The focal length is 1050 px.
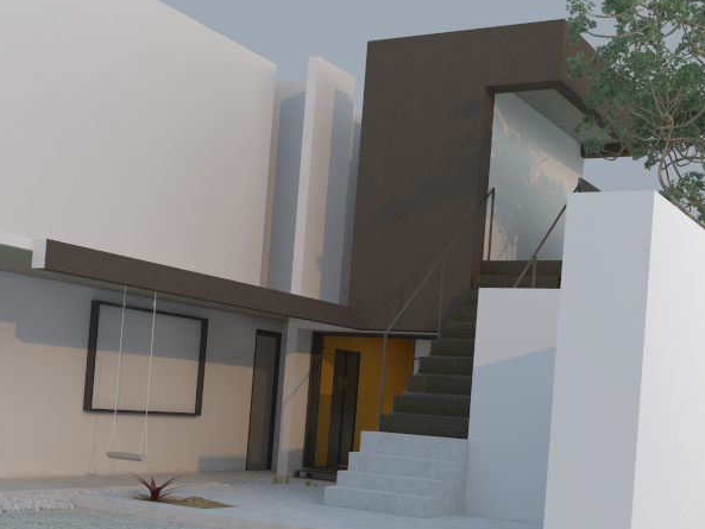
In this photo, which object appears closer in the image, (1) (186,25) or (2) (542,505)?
(2) (542,505)

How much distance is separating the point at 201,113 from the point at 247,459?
4.79m

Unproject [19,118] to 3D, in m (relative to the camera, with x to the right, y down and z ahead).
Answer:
(-3.50, -1.52, 11.67)

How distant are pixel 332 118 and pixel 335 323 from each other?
3.46 m

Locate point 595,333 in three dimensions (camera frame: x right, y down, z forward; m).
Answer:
(1.29, 0.36, 5.53)

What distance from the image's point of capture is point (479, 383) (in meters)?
10.2

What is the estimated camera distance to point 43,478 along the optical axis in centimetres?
1158

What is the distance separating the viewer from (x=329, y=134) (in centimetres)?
1519

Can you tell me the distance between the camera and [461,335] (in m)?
12.0

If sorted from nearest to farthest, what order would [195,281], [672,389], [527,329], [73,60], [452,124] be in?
[672,389] < [527,329] < [195,281] < [73,60] < [452,124]

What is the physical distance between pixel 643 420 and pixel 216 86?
10100mm

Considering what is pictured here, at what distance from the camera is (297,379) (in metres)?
14.5

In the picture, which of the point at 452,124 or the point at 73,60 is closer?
the point at 73,60

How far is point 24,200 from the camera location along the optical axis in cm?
1168

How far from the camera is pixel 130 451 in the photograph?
12.9 m

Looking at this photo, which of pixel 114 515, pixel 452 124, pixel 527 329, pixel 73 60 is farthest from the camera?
pixel 452 124

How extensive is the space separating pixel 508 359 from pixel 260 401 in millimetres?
5919

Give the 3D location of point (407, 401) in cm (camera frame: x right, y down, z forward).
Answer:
(58, 145, 1111)

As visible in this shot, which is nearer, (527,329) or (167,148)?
(527,329)

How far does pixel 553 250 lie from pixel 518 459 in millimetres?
5817

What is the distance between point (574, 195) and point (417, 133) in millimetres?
7957

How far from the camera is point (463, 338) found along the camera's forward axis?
1197 centimetres

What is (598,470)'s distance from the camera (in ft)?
17.7
